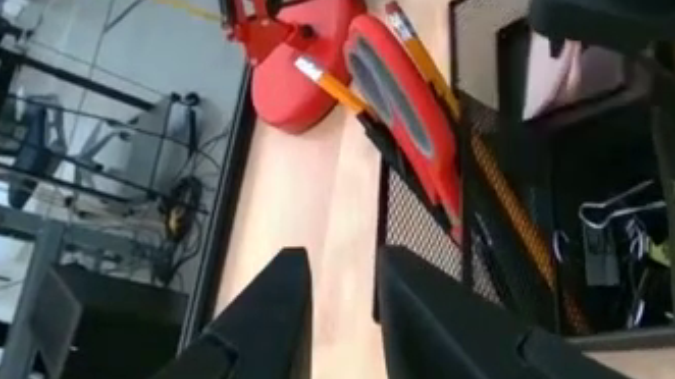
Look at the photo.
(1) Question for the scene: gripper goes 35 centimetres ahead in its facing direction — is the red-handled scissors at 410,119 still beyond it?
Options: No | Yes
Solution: No
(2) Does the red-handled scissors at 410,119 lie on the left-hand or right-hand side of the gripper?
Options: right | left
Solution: right
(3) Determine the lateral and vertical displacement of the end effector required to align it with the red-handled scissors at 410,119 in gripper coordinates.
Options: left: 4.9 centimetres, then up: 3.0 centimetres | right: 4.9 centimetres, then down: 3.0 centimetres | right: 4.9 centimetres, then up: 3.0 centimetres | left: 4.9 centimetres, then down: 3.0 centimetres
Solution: right: 4.9 centimetres, then down: 3.0 centimetres
